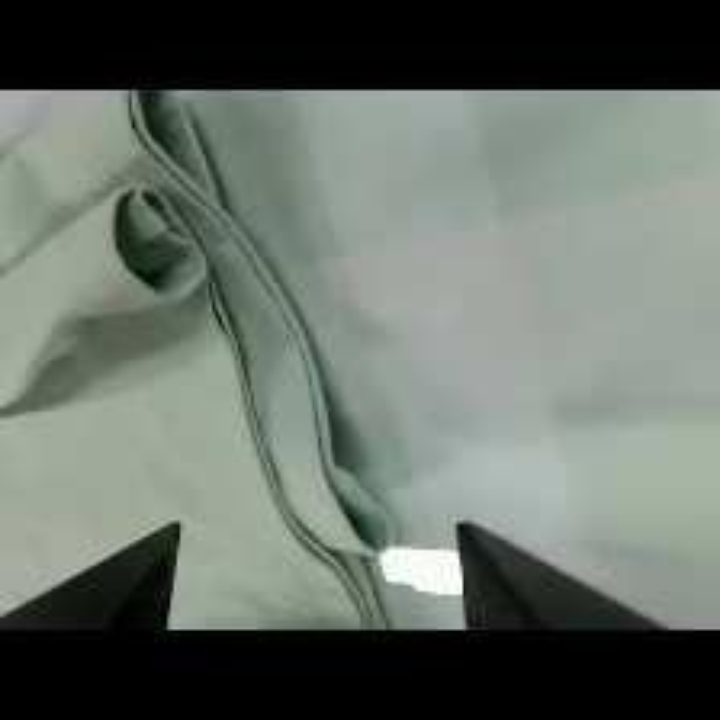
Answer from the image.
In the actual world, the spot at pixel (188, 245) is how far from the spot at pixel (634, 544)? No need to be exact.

around 14 cm

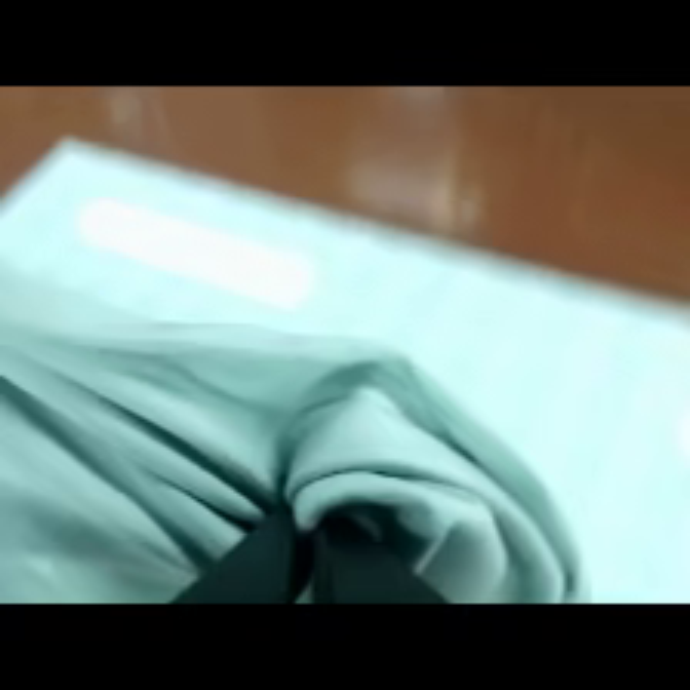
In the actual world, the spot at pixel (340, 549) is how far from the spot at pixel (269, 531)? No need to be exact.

around 2 cm

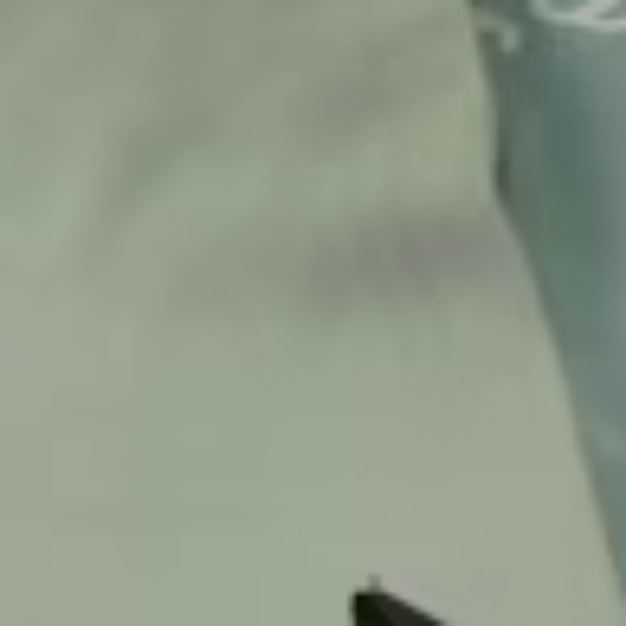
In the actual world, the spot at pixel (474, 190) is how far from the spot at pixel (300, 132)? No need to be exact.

around 3 cm

